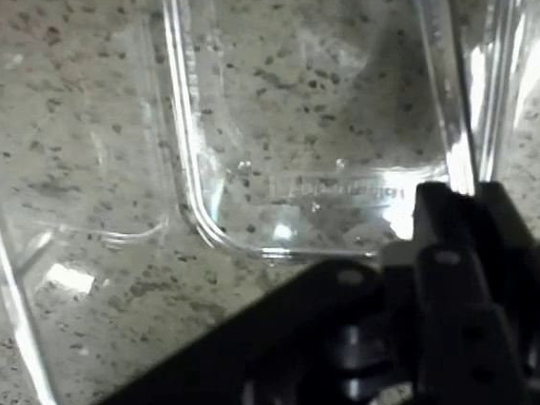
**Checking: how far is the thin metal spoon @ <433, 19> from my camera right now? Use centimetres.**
About 18.6 cm.

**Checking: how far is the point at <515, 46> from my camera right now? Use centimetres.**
About 18.6 cm.

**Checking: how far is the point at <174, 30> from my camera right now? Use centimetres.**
About 19.9 cm.

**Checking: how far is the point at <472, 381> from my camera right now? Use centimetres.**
About 8.8 cm.

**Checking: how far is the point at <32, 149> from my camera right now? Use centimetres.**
About 23.0 cm.

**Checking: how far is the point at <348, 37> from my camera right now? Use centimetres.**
About 19.2 cm.

